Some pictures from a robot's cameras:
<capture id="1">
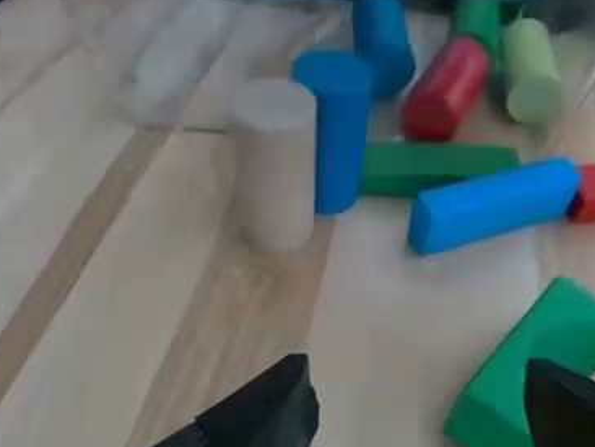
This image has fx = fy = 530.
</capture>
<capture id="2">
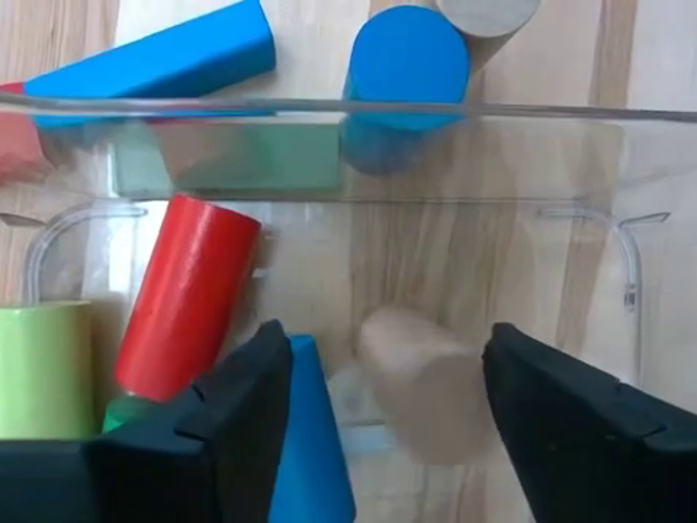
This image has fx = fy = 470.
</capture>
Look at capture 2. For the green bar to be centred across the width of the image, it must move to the right.
